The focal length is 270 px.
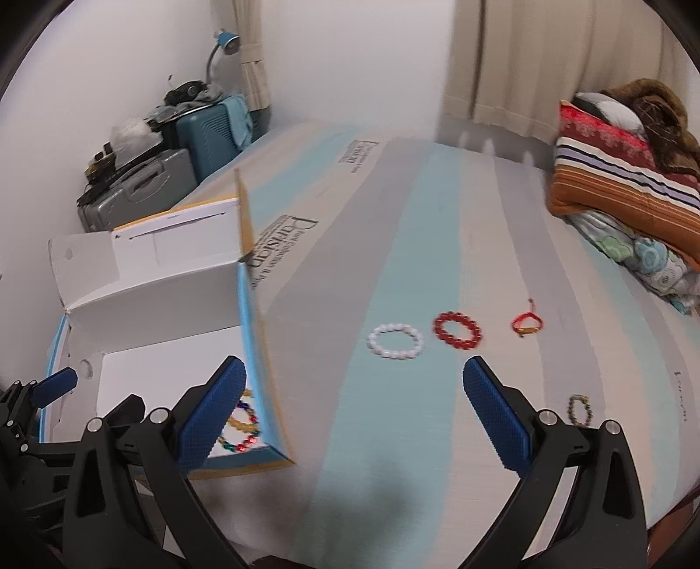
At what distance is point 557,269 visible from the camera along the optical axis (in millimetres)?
525

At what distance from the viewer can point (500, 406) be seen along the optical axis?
0.247 ft

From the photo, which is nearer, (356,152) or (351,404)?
(351,404)

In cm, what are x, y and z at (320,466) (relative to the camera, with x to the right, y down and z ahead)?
(-4.2, 20.5, 25.3)

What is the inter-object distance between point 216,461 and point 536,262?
2.265 ft

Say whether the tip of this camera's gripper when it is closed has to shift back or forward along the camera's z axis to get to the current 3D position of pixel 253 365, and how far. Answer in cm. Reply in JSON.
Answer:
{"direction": "forward", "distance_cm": 9.1}

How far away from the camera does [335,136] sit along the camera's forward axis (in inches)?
39.68

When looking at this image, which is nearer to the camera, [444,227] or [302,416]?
[302,416]

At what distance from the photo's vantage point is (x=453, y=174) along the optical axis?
0.832 metres

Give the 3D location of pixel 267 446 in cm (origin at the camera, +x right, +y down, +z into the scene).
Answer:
(-6.9, 12.3, 17.1)

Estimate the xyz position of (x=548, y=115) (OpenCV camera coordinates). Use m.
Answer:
(0.764, -0.680, 0.711)

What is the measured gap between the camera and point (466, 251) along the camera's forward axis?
0.550m

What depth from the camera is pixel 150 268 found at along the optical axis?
1.505ft

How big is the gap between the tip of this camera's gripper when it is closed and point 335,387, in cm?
22.0

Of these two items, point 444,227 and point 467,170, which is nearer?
point 444,227

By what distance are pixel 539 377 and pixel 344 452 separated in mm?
305

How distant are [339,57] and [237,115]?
507 millimetres

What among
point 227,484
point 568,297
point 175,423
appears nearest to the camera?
point 175,423

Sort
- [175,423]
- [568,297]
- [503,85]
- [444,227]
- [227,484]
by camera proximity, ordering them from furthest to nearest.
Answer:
1. [503,85]
2. [444,227]
3. [568,297]
4. [227,484]
5. [175,423]

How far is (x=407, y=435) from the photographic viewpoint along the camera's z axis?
28.2 cm

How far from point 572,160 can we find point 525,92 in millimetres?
347

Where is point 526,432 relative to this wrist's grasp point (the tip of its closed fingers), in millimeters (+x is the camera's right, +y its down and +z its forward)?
(49, 7, -70)

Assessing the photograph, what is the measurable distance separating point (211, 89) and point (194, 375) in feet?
3.637

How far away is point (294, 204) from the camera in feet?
2.195

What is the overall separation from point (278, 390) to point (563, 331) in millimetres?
491

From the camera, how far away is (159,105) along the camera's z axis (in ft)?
2.363

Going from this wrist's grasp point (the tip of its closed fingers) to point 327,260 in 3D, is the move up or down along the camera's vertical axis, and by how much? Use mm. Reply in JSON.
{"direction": "up", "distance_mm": 83}
